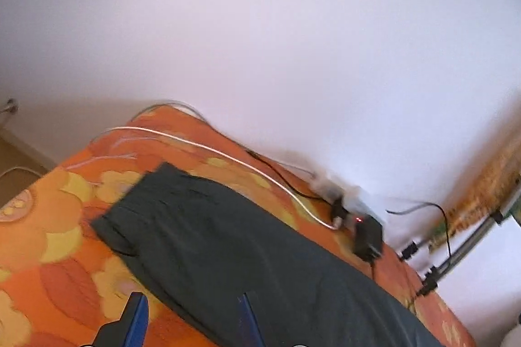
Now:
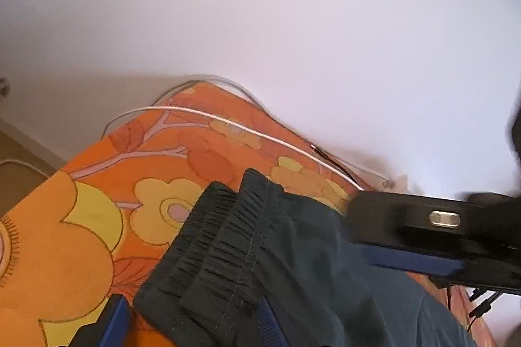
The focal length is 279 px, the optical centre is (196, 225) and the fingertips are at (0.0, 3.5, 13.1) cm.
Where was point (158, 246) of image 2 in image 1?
[107, 204]
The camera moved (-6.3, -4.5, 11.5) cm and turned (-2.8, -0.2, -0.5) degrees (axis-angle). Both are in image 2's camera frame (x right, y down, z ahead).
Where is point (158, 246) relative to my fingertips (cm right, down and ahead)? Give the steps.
Same point in image 1: (107, 204)
Lens distortion: small
Corrected for the turn = (107, 204) rotated by (2.8, 0.2, 0.5) degrees = (108, 189)
Parallax in y = 189 − 246 = -57 px
Pixels from centre = 189 − 225 = -36 px
Depth = (focal length × move down − pixels from centre × move ahead) / parallax = (279 × (-4.5) − (-36) × 11.5) / (-57) = (-1255.5 − (-414)) / (-57) = -841.5 / (-57) = 14.8 cm
Right of the camera = (x − centre x) × depth / focal length = (158 − 196) × 14.8 / 279 = -2.0 cm
Down from the camera = (y − centre y) × depth / focal length = (246 − 225) × 14.8 / 279 = 1.1 cm
From the fingertips = (right, down, depth) − fingertips = (-2.0, 1.1, 14.8) − (0.0, 3.5, 13.1) = (-2.0, -2.4, 1.7) cm
If I closed now, would that point be between the fingertips? no
